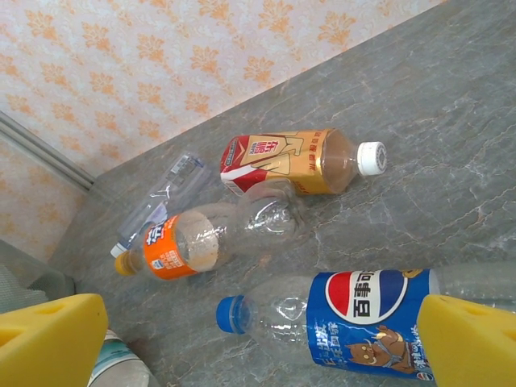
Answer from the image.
> If the image were rotated 90 degrees counterclockwise, would the Pepsi bottle at (347,320) be below or above the yellow cap at (122,262)?
Above
> Say the yellow cap at (122,262) is blown leftward. Does it drift toward the middle or the edge of the image?
The edge
> If the gripper always grabs whichever remaining object is closest to the camera, would it grab the Pepsi bottle at (347,320) earlier than the yellow cap at (122,262)?
Yes
> Suppose scene points in front of the lens get negative z values. Which object's z is the maximum of the two, the Pepsi bottle at (347,320) or the yellow cap at (122,262)?
The Pepsi bottle
